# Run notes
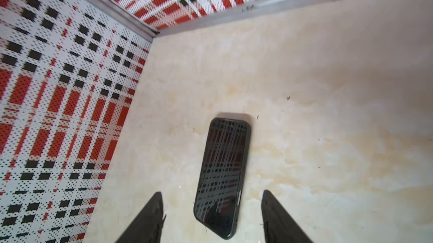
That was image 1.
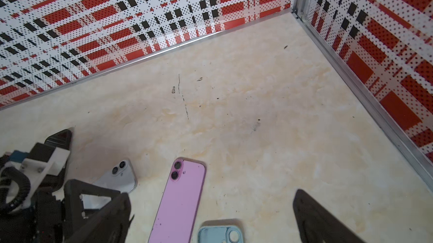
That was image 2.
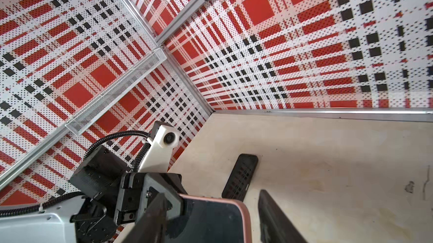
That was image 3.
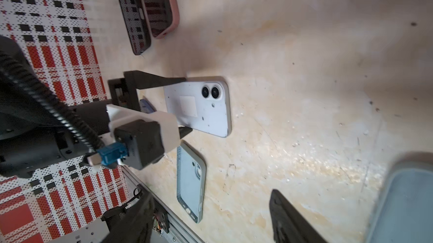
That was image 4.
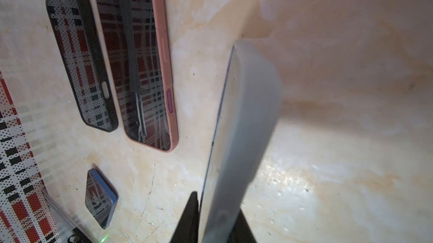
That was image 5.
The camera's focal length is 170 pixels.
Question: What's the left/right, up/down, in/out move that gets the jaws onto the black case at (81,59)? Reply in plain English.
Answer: 14.6 cm left, 5.0 cm up and 13.5 cm forward to get there.

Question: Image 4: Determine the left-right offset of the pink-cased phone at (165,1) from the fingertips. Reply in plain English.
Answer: My estimate is 5.9 cm left.

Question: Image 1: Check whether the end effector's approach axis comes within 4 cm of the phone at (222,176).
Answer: No.

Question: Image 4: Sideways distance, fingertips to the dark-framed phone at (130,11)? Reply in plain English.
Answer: Roughly 14.9 cm left for the dark-framed phone at (130,11).

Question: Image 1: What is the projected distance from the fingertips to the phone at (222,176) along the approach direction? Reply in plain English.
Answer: About 11.3 cm along the axis.

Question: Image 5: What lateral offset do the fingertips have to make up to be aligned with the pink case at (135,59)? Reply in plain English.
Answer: 6.4 cm left, roughly.

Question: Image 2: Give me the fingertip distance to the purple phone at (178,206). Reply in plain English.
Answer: Estimated at 24.1 cm.

